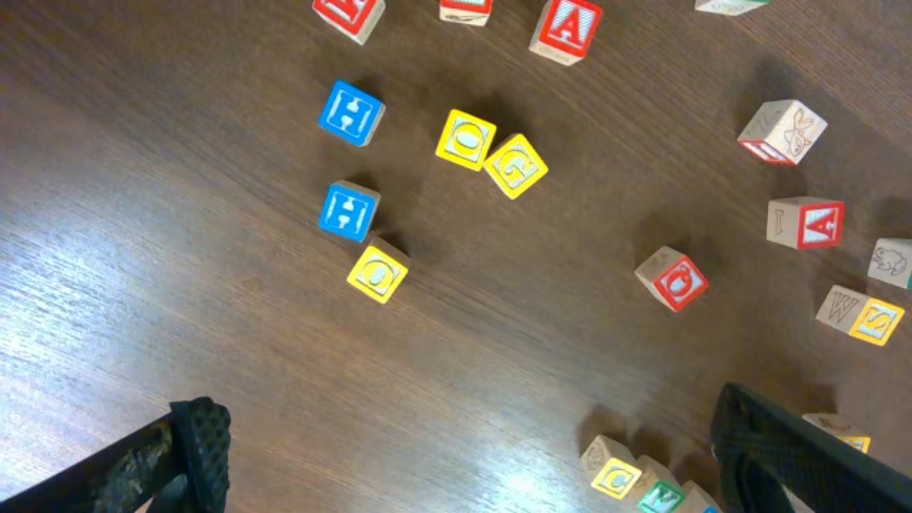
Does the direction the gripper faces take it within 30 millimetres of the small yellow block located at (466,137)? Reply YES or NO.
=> YES
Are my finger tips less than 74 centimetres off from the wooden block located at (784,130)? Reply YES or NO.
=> YES
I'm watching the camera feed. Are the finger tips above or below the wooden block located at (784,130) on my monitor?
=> below
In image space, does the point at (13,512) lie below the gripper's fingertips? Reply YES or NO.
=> YES
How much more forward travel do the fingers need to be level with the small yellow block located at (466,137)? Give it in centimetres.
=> roughly 22.0 centimetres
